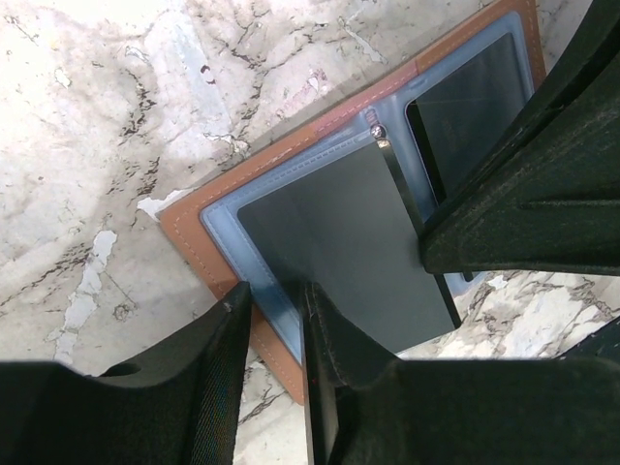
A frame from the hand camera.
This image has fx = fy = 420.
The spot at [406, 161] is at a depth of 16.1 centimeters.
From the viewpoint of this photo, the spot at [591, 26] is 11.9 centimeters away.
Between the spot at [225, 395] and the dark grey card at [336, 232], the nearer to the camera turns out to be the spot at [225, 395].
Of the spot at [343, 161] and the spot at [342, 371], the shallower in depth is the spot at [342, 371].
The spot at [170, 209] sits 13.6 centimeters from the camera.
